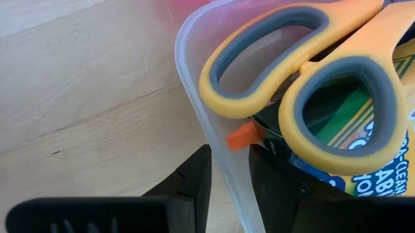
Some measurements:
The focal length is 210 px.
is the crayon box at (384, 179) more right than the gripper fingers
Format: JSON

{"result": true}

